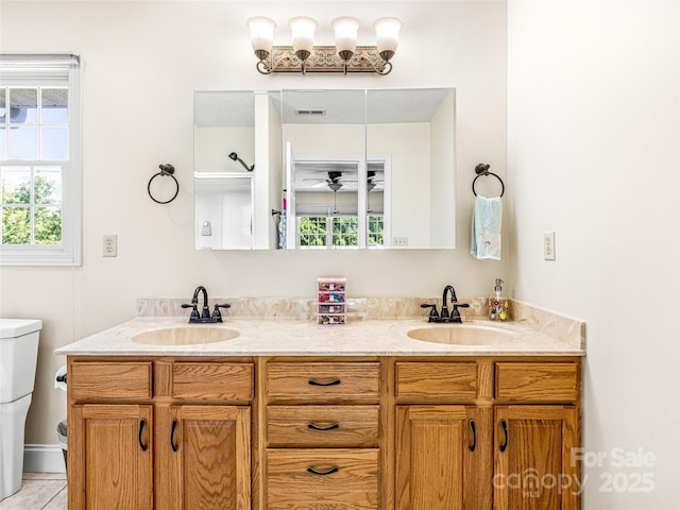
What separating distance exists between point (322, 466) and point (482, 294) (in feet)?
3.80

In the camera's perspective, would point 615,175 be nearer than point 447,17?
Yes

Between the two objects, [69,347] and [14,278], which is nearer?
[69,347]

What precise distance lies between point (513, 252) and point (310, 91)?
1290 mm

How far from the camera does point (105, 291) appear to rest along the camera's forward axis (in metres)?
2.07

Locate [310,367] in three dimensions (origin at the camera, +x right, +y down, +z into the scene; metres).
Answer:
(-0.11, 0.41, 1.46)

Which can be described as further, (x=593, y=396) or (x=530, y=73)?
(x=530, y=73)

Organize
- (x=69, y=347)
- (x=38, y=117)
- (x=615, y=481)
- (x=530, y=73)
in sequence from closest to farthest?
(x=615, y=481), (x=69, y=347), (x=530, y=73), (x=38, y=117)

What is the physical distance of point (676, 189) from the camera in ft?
3.34

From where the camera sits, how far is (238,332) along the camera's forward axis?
5.84 feet

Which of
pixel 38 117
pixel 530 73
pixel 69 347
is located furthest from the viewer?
pixel 38 117

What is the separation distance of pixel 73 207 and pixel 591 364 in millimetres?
2449

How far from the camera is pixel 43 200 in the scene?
2143mm

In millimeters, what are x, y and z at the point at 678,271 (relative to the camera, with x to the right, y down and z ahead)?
(859, 42, 1009)

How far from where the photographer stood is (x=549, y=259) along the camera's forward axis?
1643mm

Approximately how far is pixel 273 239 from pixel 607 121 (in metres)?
1.42

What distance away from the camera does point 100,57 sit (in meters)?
2.05

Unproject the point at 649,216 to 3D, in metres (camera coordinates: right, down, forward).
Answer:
(0.86, -0.11, 1.10)

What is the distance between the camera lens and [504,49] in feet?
6.69

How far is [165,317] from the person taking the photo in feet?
6.73

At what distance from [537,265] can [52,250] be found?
2423 millimetres

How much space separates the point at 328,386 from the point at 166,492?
2.34 feet

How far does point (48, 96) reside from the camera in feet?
6.98
